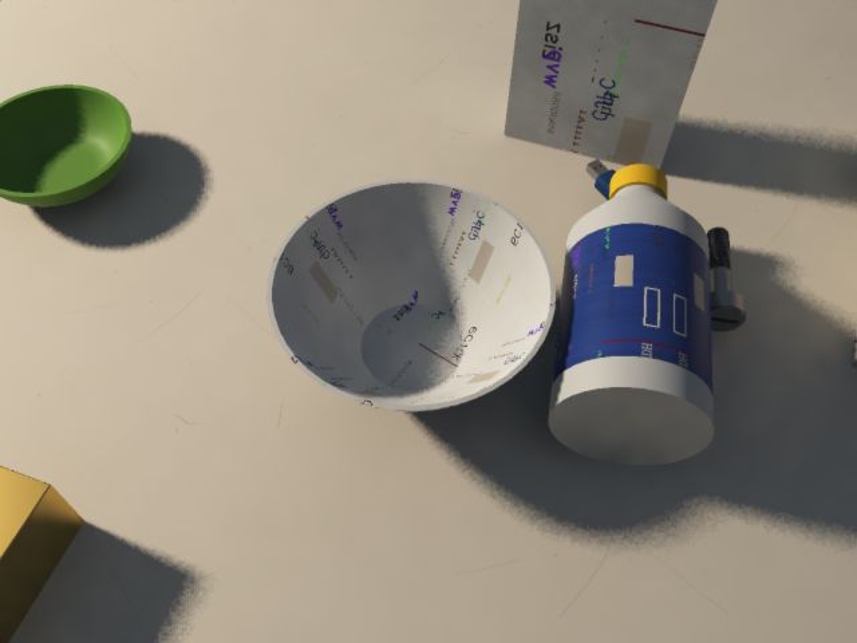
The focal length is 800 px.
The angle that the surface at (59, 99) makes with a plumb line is 23°.
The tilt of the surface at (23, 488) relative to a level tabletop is 0°.
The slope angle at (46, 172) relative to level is 0°.
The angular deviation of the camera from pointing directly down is 35°.
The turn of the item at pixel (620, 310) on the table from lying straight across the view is 80°.
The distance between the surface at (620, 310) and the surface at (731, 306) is 9.1 centimeters.
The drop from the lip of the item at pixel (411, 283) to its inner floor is 5.2 centimeters.
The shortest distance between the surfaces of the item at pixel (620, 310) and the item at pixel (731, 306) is 0.9 centimeters.
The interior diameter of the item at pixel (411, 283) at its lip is 12.6 centimeters.
